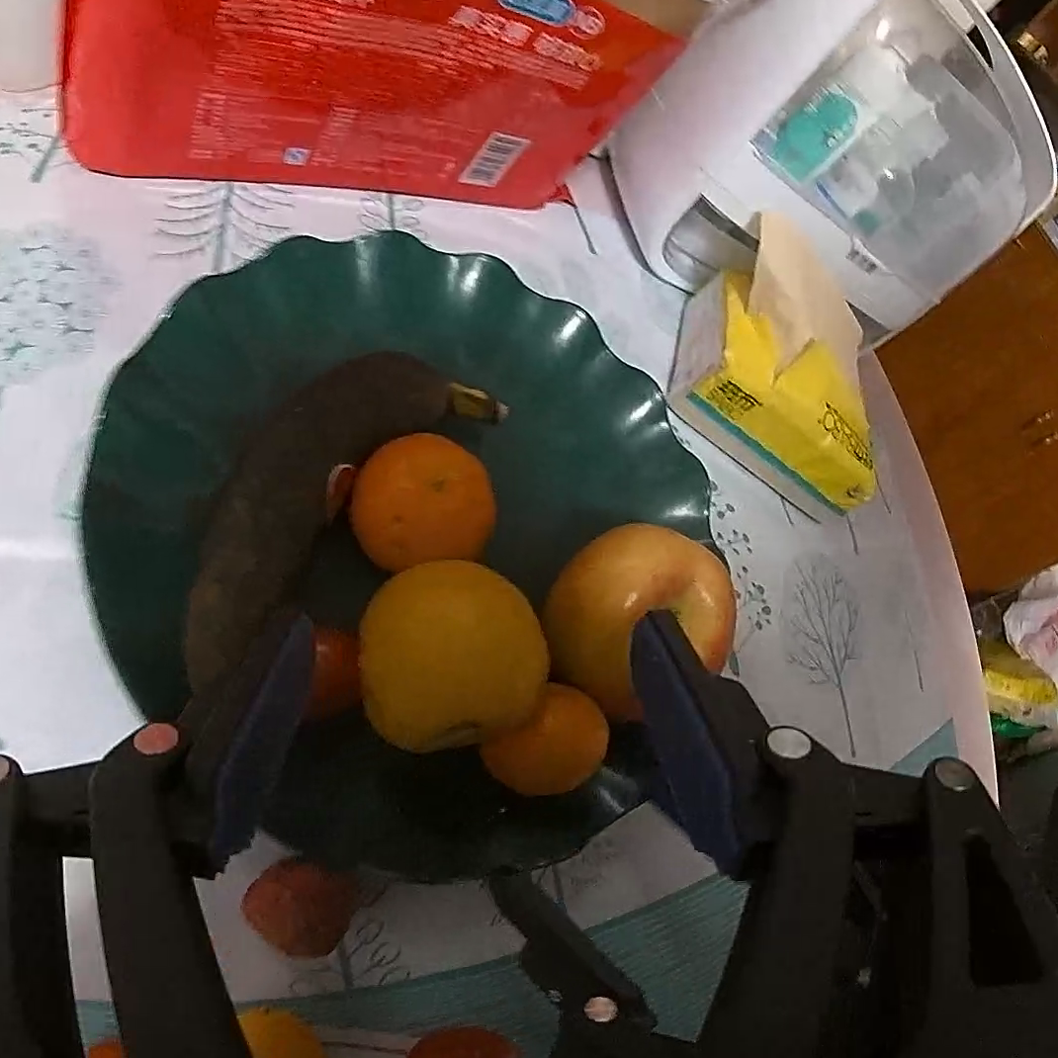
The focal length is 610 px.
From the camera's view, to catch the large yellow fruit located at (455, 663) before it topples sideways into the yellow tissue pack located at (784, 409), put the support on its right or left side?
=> Right
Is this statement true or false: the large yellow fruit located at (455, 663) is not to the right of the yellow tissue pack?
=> True
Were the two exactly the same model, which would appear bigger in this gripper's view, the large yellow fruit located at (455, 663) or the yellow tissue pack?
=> The large yellow fruit
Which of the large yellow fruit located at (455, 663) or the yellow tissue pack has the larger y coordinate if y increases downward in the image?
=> The large yellow fruit
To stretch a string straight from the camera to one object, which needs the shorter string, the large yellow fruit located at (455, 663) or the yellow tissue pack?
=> The large yellow fruit
